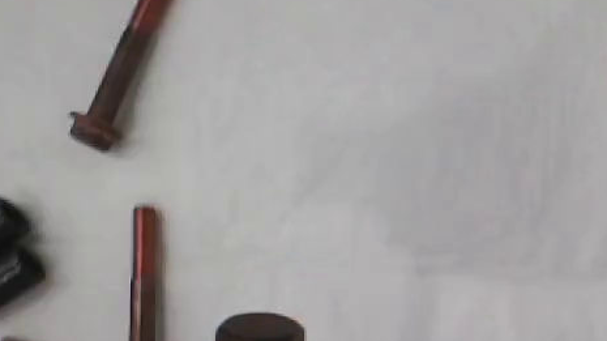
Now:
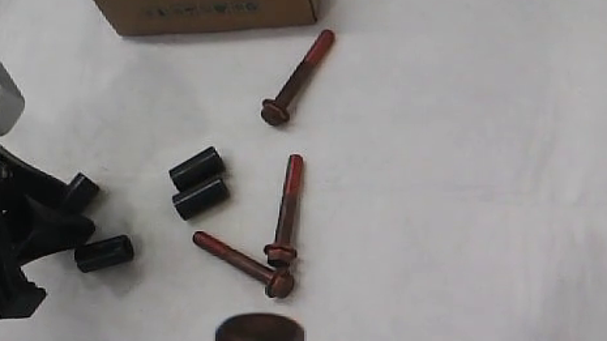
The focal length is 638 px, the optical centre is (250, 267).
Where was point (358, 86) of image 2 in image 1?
[227, 69]
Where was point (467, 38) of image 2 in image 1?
out of view
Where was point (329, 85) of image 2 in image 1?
[180, 67]
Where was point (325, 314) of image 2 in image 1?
out of view
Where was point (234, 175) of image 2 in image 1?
[45, 238]
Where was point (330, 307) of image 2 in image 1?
out of view
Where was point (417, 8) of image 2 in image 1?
out of view
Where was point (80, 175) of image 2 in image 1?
out of view
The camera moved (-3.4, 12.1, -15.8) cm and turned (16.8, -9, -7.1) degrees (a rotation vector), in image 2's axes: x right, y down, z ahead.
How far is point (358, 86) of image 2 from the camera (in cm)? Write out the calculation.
Same point in image 1: (227, 69)
Lens distortion: small
With the camera's turn undone = (227, 69) rotated by (-16.8, 9, 7.1) degrees = (339, 266)
Parallax in y = 266 - 86 = 180 px
Pixels from centre = 266 - 267 = -1 px
Depth = (focal length * move down - pixels from centre * move ahead) / parallax = (638 * 12.1 - (-1) * (-15.8)) / 180 = (7719.8 - 15.8) / 180 = 7704 / 180 = 42.8 cm
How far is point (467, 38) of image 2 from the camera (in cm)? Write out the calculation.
Same point in image 1: out of view, so can't triangulate
Depth by eye: about 42.1 cm
